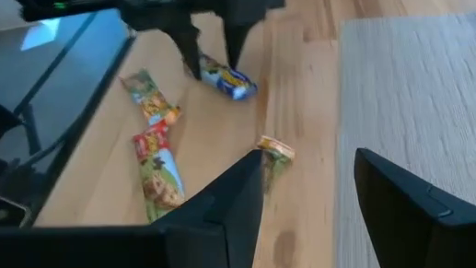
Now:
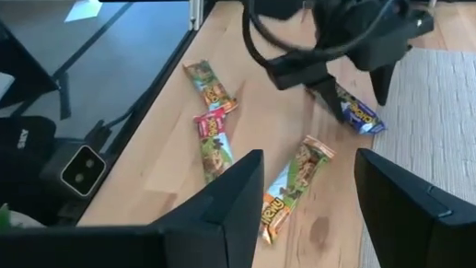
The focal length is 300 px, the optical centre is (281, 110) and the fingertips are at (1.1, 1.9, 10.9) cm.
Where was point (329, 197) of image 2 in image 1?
[292, 205]
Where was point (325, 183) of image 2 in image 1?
[286, 190]
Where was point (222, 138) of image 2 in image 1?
[163, 155]
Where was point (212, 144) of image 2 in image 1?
[152, 164]
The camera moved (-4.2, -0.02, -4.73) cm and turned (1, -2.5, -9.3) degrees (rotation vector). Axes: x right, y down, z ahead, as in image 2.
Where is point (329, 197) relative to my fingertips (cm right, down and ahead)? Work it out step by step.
Same point in image 1: (292, 205)
Lens distortion: small
Without the rotation = (292, 205) rotated by (-1, 2.5, 9.3) degrees = (289, 213)
Disparity in x = 289 - 329 = -40 px
Pixels from centre = 289 - 281 = 8 px
Depth = (focal length * move right - pixels from centre * move ahead) / disparity = (300 * (-4.2) - 8 * (-4.73)) / (-40) = (-1260 - (-37.84)) / (-40) = -1222.16 / (-40) = 30.6 cm
Right of the camera = (x - centre x) * depth / focal length = (329 - 281) * 30.6 / 300 = 4.9 cm
Down from the camera = (y - centre y) * depth / focal length = (197 - 110) * 30.6 / 300 = 8.9 cm
Offset = (right, down, depth) - fingertips = (4.9, 8.9, 30.6) - (1.1, 1.9, 10.9) = (3.8, 7.0, 19.7) cm
Between the fingers? no
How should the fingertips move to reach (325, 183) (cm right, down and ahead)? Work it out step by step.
Same point in image 1: (286, 190)
Lens distortion: small
Without the rotation = (286, 190) rotated by (-1, 2.5, 9.3) degrees = (286, 196)
Disparity in x = 286 - 325 = -39 px
Pixels from centre = 286 - 281 = 5 px
Depth = (focal length * move right - pixels from centre * move ahead) / disparity = (300 * (-4.2) - 5 * (-4.73)) / (-39) = (-1260 - (-23.65)) / (-39) = -1236.35 / (-39) = 31.7 cm
Right of the camera = (x - centre x) * depth / focal length = (325 - 281) * 31.7 / 300 = 4.6 cm
Down from the camera = (y - centre y) * depth / focal length = (183 - 110) * 31.7 / 300 = 7.7 cm
Offset = (right, down, depth) - fingertips = (4.6, 7.7, 31.7) - (1.1, 1.9, 10.9) = (3.5, 5.8, 20.8) cm
Between the fingers? no
